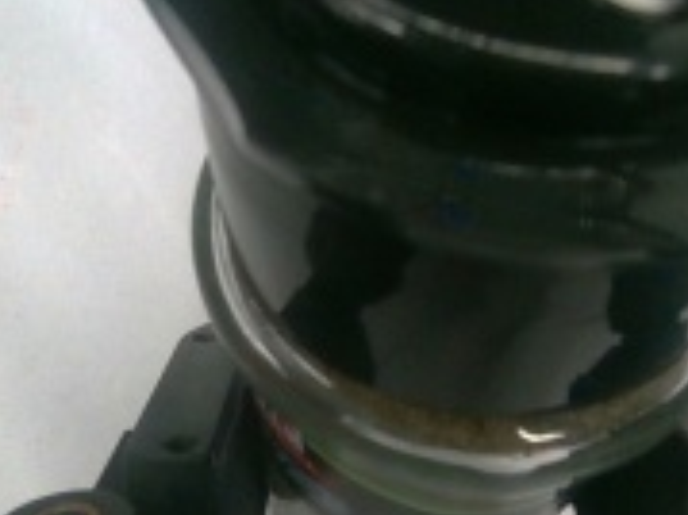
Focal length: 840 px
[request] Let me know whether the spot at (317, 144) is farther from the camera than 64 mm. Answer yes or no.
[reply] No.
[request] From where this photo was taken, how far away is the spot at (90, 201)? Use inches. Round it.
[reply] 6
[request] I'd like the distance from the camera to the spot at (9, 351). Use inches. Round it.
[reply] 6
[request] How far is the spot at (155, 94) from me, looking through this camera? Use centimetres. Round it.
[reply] 18
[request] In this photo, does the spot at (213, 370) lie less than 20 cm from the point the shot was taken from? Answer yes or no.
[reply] Yes.
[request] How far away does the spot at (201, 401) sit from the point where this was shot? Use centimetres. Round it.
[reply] 7
